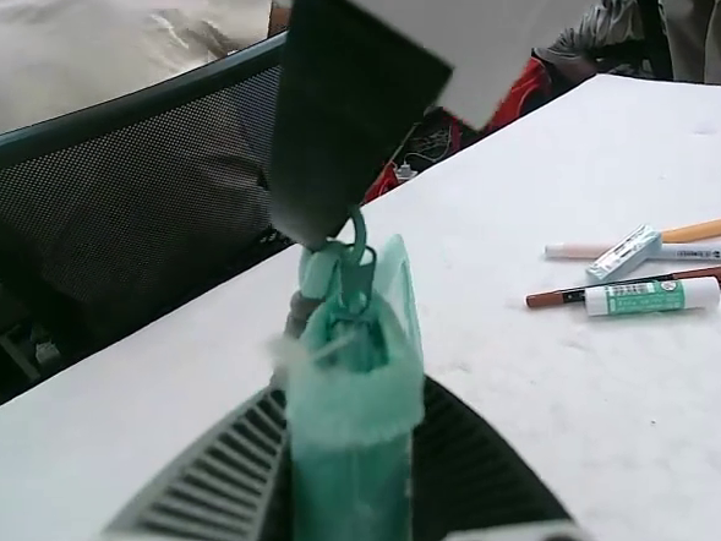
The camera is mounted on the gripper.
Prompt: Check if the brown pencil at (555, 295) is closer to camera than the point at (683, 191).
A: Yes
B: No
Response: A

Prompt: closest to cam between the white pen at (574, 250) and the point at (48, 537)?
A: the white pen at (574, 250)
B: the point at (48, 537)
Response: B

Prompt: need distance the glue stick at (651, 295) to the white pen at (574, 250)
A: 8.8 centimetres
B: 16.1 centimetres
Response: A

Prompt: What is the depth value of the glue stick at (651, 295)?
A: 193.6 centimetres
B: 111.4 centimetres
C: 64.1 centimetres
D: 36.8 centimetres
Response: D

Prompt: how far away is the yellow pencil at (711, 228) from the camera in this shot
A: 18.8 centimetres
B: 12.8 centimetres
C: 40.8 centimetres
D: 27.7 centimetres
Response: C

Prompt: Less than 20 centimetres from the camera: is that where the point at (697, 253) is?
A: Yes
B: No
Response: B

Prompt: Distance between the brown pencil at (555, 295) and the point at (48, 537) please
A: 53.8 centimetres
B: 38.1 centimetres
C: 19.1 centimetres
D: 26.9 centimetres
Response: B

